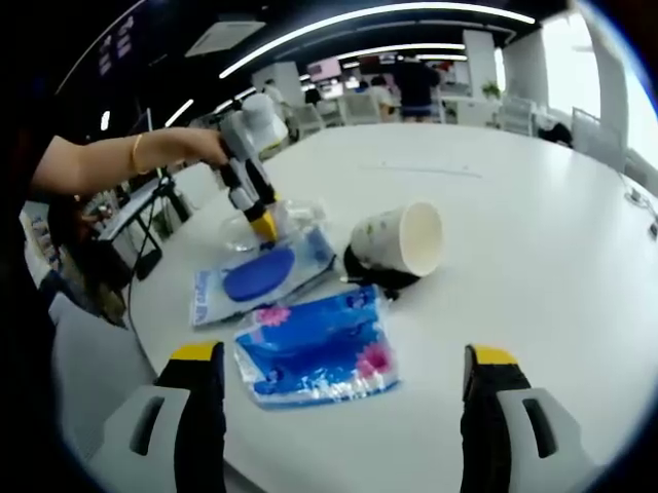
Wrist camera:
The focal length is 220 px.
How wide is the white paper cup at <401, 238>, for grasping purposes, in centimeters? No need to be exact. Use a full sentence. For the white paper cup at <401, 238>, the width is 6 cm.
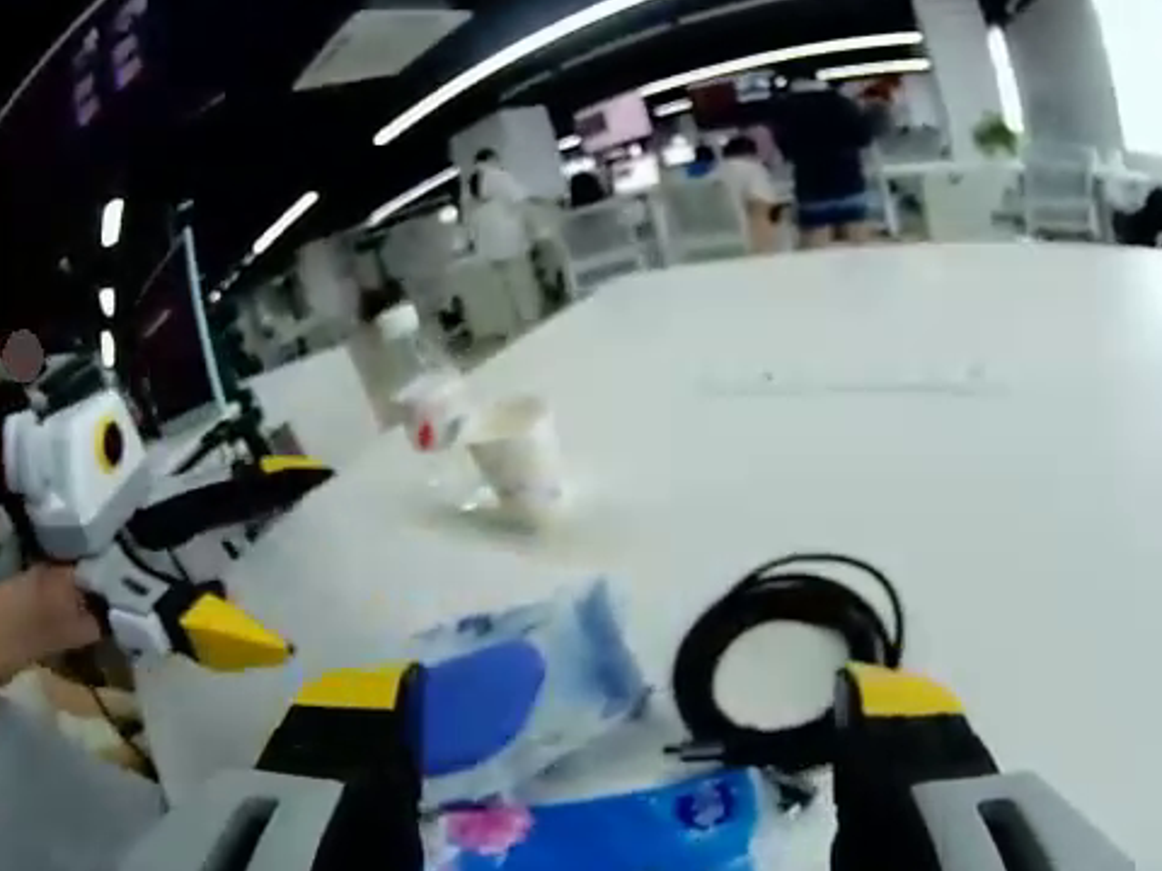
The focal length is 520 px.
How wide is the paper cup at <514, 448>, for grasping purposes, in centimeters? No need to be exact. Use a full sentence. For the paper cup at <514, 448>, the width is 6 cm.
